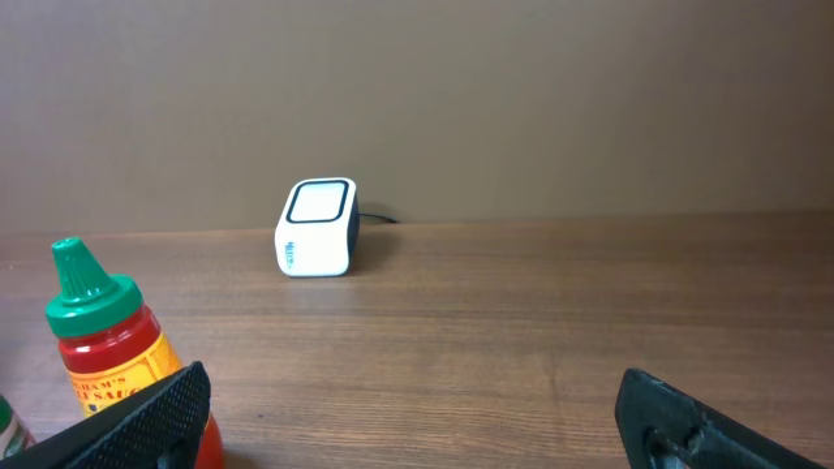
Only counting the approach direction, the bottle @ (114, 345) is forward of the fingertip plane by 9 cm.
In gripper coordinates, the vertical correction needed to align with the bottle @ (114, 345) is 7 cm down.
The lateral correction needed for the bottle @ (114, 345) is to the left.
